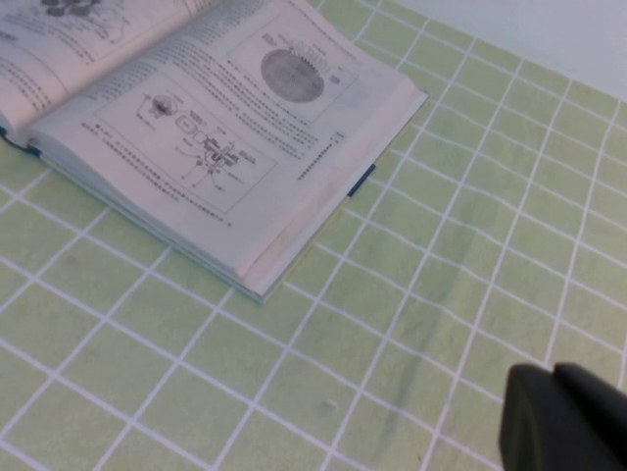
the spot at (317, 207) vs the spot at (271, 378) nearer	the spot at (271, 378)
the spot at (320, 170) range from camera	17.2 in
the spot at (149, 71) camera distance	16.9 in
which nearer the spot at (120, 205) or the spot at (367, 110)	the spot at (120, 205)
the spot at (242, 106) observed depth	17.6 in
